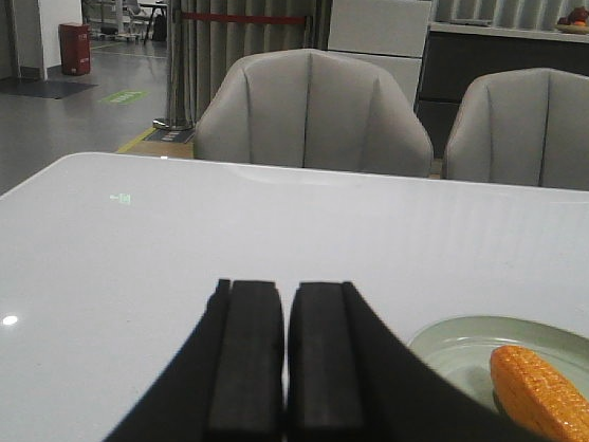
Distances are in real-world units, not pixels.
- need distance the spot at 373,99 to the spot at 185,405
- 1079 mm
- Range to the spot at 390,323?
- 472 mm
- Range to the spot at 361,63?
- 1136 mm
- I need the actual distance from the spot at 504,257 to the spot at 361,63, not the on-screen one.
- 657 mm
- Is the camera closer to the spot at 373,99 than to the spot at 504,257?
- no
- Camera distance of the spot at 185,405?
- 73 mm
